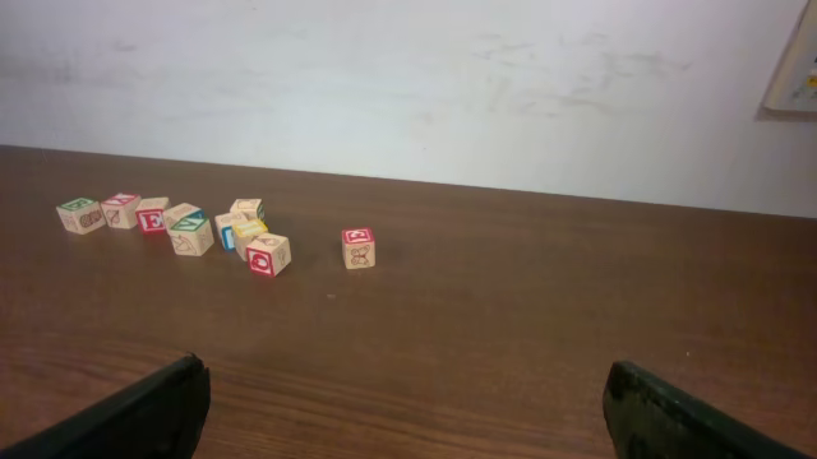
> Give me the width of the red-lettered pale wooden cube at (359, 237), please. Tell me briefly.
Probably around 3cm.
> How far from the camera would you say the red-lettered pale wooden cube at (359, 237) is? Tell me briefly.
42cm.
